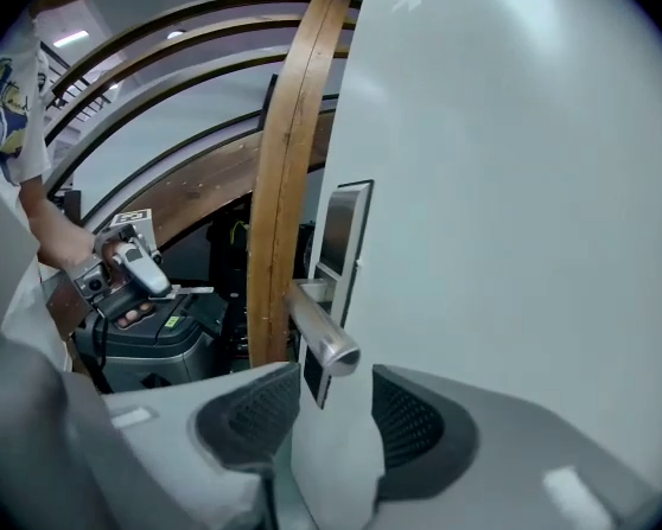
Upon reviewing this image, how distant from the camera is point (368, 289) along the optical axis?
159 mm

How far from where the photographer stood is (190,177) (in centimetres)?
47.6

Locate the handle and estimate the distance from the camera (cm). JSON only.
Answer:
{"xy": [330, 352], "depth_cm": 10.4}

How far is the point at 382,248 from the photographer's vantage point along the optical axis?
143 millimetres

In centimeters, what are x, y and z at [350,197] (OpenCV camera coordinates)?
(1.9, -6.7, 17.2)

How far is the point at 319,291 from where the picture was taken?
0.191m

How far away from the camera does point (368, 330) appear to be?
6.03 inches

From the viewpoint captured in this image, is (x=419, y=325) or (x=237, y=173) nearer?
(x=419, y=325)

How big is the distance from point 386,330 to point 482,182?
118 millimetres

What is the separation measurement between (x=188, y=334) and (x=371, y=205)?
0.688 m

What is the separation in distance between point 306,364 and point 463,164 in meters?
0.315

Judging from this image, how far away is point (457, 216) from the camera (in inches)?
3.34

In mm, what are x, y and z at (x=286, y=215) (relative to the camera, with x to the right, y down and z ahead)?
(-135, -152, 530)

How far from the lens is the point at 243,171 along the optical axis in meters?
0.551

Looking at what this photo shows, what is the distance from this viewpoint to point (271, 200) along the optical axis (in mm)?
497

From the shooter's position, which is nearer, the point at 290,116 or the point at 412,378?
the point at 412,378

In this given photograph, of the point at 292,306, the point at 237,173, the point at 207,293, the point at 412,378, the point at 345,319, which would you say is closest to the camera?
the point at 412,378

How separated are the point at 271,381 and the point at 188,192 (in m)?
0.676
